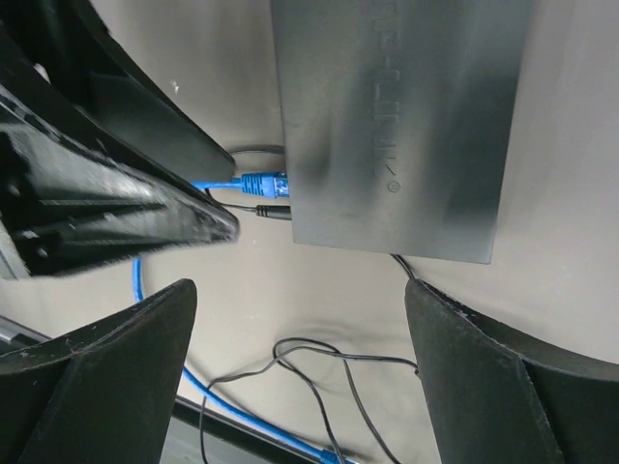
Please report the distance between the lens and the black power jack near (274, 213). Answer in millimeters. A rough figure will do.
213 millimetres.
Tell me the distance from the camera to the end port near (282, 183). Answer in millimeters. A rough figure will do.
203 millimetres.
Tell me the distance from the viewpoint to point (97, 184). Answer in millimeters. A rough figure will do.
127 millimetres.
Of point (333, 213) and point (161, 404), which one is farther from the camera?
Point (333, 213).
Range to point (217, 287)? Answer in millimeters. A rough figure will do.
288 millimetres.
